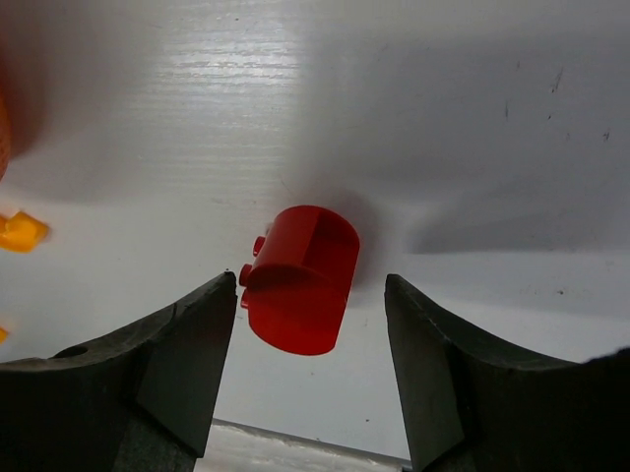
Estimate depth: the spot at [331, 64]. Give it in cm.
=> Somewhere near 11.1 centimeters.
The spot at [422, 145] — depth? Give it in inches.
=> It's roughly 4.8 inches from the lens.
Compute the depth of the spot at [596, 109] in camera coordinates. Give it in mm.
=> Approximately 103 millimeters.
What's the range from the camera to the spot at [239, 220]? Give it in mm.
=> Roughly 167 millimeters from the viewpoint.
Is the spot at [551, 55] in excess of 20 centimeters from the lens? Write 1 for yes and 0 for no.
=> 0
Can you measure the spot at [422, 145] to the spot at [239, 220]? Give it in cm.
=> That's roughly 8.4 centimeters.
